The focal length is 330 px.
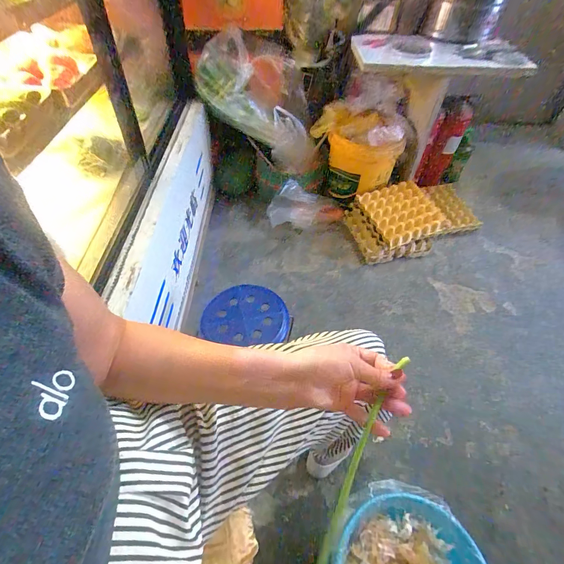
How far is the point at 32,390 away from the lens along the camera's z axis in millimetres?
180

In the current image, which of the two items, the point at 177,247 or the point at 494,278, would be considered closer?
the point at 177,247

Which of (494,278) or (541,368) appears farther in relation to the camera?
(494,278)

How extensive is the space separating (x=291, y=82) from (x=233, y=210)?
60.2 cm

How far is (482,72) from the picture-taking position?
3.564ft

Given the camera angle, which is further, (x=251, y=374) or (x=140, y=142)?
(x=140, y=142)

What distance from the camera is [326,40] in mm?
1074

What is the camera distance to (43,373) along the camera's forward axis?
18.8cm

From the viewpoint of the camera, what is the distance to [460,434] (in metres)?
0.94

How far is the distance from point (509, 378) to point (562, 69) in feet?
3.92

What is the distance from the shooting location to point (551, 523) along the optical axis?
81.1 cm

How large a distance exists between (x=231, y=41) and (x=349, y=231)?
0.83 meters

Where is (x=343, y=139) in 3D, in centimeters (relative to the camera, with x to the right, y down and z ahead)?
(26.1, -60.3, 137.3)

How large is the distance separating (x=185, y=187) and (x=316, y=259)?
23.77 inches

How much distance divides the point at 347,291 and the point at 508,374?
0.59 metres

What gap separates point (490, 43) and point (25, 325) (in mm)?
1344

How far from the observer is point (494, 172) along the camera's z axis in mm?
1570

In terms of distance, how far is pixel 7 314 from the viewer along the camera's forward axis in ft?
0.59

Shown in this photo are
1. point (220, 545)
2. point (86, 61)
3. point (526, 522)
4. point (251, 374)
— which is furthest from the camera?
point (86, 61)

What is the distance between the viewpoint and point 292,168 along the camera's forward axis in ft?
4.93

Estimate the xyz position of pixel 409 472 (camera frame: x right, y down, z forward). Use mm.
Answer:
(352, 525, 897)

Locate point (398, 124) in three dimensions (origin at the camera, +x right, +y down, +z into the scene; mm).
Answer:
(450, -609, 1256)

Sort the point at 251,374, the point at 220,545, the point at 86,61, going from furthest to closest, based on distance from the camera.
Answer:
the point at 86,61, the point at 220,545, the point at 251,374
